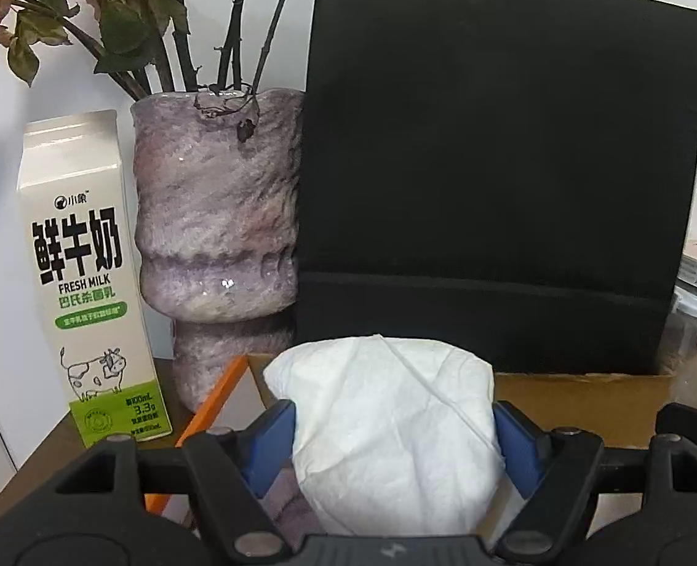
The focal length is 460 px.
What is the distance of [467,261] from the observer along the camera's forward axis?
0.28 meters

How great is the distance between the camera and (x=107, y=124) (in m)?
0.26

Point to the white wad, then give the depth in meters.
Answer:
(398, 429), 0.133 meters

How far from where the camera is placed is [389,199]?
0.884ft

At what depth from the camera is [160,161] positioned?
258 mm

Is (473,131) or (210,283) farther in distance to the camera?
(210,283)

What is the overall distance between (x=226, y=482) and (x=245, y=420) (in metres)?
0.21

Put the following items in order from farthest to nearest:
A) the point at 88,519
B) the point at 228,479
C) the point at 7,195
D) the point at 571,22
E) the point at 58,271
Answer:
the point at 7,195, the point at 58,271, the point at 571,22, the point at 228,479, the point at 88,519

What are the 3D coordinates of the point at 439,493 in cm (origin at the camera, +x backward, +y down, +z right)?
(-11.8, 5.9, 2.5)

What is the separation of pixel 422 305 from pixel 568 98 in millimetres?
157

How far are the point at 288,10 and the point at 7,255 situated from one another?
427mm

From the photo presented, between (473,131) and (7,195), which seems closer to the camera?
(473,131)

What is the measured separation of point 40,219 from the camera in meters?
0.23

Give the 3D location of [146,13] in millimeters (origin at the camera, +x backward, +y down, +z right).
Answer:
(-218, -158, -123)

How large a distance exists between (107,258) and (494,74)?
258 millimetres

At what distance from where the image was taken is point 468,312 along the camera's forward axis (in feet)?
0.93

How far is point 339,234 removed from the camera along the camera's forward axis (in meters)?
0.28

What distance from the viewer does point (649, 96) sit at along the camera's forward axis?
216 mm
